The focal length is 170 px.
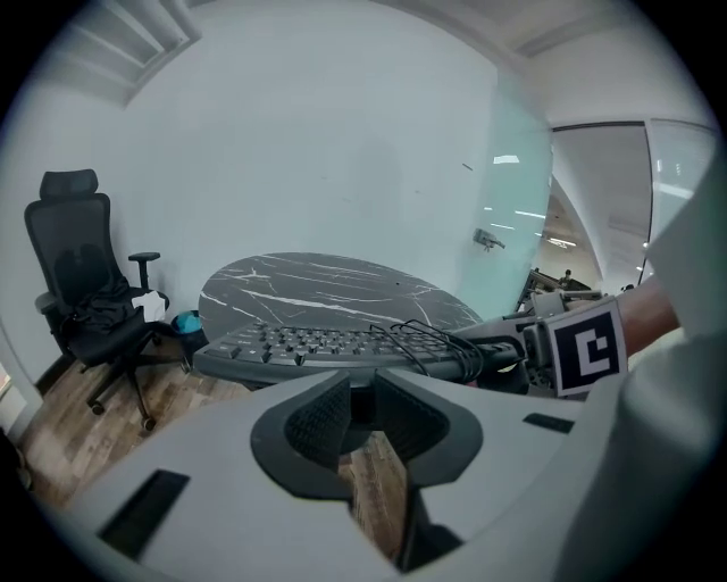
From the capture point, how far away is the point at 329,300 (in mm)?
378

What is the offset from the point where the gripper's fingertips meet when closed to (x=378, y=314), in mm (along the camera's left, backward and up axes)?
(-29, -261, -5)

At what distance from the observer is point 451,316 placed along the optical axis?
0.444 meters

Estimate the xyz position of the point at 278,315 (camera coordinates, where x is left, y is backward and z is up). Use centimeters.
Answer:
(14.5, -28.2, -4.9)

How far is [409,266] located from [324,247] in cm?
47.8

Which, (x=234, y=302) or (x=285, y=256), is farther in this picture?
(x=285, y=256)

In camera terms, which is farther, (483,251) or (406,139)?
(483,251)

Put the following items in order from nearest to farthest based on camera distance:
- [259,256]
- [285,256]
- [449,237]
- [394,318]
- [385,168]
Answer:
1. [394,318]
2. [259,256]
3. [285,256]
4. [385,168]
5. [449,237]

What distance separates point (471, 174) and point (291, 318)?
1.191 metres

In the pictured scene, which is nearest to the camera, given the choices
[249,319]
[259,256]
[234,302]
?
[249,319]

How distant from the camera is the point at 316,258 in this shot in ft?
2.318

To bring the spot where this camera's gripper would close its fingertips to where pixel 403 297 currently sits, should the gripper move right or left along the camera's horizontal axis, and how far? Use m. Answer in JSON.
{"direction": "right", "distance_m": 0.118}

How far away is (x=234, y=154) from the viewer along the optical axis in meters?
0.578

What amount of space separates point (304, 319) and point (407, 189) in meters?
0.829

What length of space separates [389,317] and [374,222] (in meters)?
0.612

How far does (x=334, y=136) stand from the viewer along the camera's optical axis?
2.125 feet

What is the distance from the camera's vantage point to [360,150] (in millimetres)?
693

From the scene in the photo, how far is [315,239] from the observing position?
0.811m

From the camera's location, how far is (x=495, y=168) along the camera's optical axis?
0.810m

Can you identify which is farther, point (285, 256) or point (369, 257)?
point (369, 257)

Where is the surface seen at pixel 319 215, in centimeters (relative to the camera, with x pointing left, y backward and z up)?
(20.1, -77.6, 34.7)

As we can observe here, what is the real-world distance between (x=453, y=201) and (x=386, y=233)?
0.450 m

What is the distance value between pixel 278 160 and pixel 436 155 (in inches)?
31.75

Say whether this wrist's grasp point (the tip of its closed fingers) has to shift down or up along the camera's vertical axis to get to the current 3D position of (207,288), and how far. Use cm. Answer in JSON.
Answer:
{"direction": "up", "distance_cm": 5.2}

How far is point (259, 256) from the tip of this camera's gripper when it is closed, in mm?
626

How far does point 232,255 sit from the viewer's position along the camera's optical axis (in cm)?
75.0

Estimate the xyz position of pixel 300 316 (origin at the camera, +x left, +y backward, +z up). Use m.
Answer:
(0.109, -0.294, -0.052)
